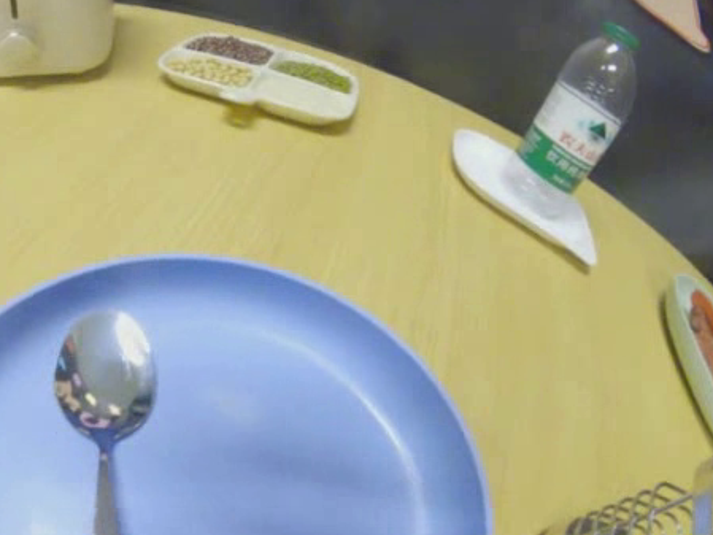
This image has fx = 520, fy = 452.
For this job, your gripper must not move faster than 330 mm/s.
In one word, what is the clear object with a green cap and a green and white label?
bottle

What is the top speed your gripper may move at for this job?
My gripper may move at up to 330 mm/s.

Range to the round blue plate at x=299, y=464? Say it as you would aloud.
eighteen centimetres

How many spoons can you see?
one spoon

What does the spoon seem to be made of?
It seems to be made of shiny metal.

